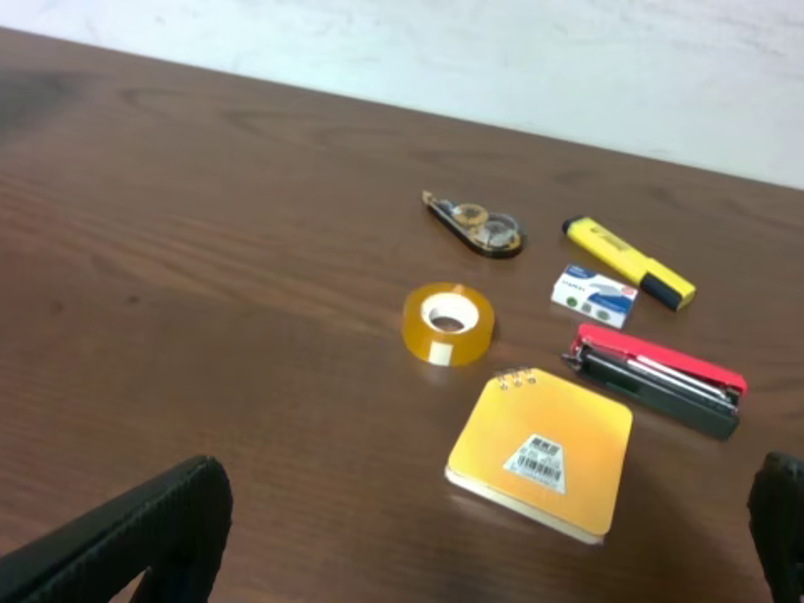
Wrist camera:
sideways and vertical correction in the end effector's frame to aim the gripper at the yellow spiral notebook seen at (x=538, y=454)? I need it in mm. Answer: right by 27, down by 109
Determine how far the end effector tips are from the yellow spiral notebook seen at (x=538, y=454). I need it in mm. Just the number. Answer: 178
